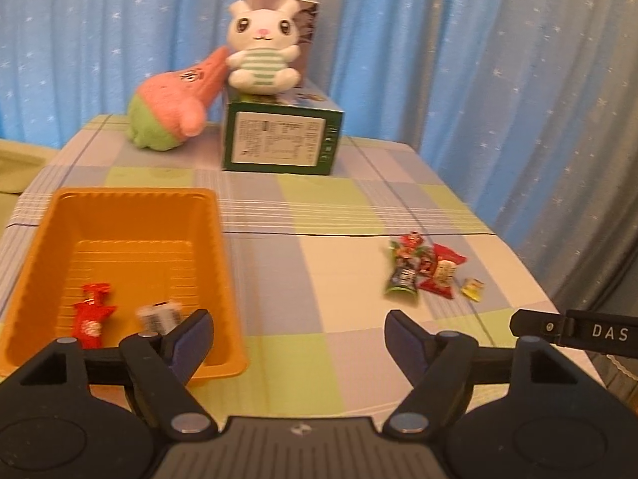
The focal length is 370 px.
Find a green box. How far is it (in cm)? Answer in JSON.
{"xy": [289, 131], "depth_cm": 63.9}
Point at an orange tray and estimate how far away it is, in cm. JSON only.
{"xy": [156, 244], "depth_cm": 46.2}
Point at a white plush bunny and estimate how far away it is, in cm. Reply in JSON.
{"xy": [264, 37], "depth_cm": 57.8}
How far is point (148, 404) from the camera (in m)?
0.065
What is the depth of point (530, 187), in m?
1.052
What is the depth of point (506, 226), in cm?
116.2
